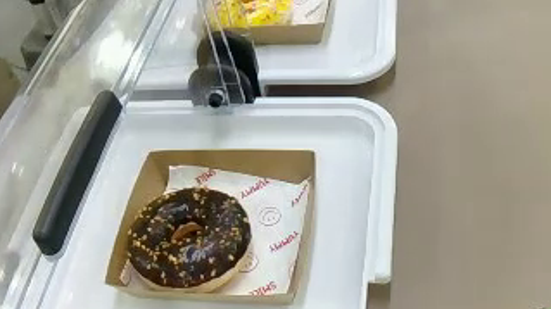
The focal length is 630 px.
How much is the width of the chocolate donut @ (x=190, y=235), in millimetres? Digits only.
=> 90
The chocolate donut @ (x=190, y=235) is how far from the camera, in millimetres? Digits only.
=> 452
